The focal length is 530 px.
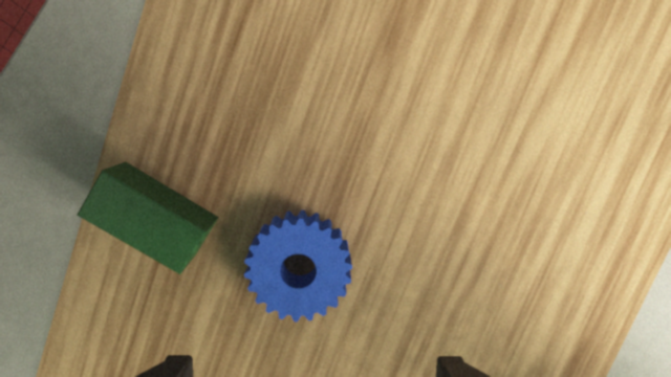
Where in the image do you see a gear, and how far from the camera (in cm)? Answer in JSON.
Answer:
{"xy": [293, 286], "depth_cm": 25.0}

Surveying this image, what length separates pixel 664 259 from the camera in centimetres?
26.8

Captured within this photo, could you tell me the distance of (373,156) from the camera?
256 millimetres

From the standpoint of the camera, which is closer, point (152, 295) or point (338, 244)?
point (338, 244)

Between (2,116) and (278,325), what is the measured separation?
6.54 inches

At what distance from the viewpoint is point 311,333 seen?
27.2 cm

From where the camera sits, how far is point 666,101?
253 millimetres

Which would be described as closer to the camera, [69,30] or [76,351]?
[69,30]

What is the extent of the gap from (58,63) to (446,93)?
0.596ft

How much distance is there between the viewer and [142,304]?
268mm

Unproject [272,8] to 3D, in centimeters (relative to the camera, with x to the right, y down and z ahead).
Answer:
(-2.9, -8.2, 24.3)

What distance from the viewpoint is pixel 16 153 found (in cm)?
25.4

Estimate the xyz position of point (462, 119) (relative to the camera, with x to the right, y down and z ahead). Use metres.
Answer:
(0.061, -0.033, 0.253)

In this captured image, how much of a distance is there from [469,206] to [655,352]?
0.129m

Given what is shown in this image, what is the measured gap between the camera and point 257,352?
0.274 m

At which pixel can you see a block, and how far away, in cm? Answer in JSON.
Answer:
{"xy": [147, 216], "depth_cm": 23.0}

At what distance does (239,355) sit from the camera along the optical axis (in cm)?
27.4

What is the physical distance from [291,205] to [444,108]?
0.285 feet
